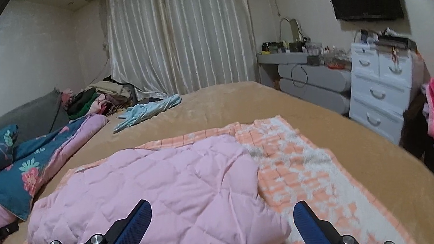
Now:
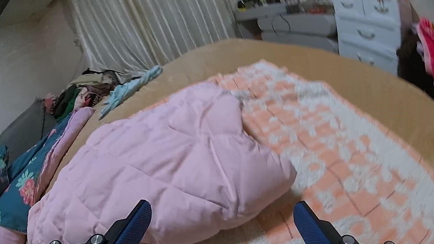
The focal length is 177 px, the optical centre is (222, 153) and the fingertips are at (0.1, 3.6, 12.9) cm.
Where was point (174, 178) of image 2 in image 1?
[197, 219]
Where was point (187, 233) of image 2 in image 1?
out of view
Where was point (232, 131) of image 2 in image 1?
[249, 193]
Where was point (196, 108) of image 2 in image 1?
[219, 162]
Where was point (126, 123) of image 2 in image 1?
[151, 155]
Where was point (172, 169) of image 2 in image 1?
[197, 213]
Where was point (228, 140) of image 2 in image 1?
[245, 200]
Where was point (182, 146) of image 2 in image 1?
[206, 195]
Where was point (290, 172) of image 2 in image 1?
[286, 230]
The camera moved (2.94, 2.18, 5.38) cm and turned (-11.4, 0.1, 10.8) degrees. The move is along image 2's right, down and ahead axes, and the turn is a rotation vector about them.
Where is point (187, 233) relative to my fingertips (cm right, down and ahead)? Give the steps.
Same point in image 1: out of view, so can't triangulate
Depth ≈ 14.8 cm
Right of the camera ≈ -3.2 cm
Down from the camera ≈ 7.3 cm
Offset = (right, down, depth) − fingertips = (-3.2, 7.3, 14.8) − (0.1, 3.6, 12.9) = (-3.3, 3.7, 1.9) cm
Would closing now pinch that exact spot? no
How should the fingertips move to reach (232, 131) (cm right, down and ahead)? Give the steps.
Same point in image 1: (249, 193)
Lens distortion: small
With the camera's turn undone = (249, 193) rotated by (11.4, -0.1, -10.8) degrees = (252, 152)
Shift in y = 152 − 131 = 21 px
Pixels from centre = 152 − 153 = -1 px
Depth = (focal length × move down − pixels from centre × move ahead) / shift = (177 × 2.18 − (-1) × 5.38) / 21 = (385.86 − (-5.38)) / 21 = 391.24 / 21 = 18.6 cm
Right of the camera = (x − centre x) × depth / focal length = (232 − 222) × 18.6 / 177 = 1.1 cm
Down from the camera = (y − centre y) × depth / focal length = (131 − 153) × 18.6 / 177 = -2.3 cm
Offset = (right, down, depth) − fingertips = (1.1, -2.3, 18.6) − (0.1, 3.6, 12.9) = (1.0, -5.9, 5.7) cm
Would closing now pinch that exact spot? no
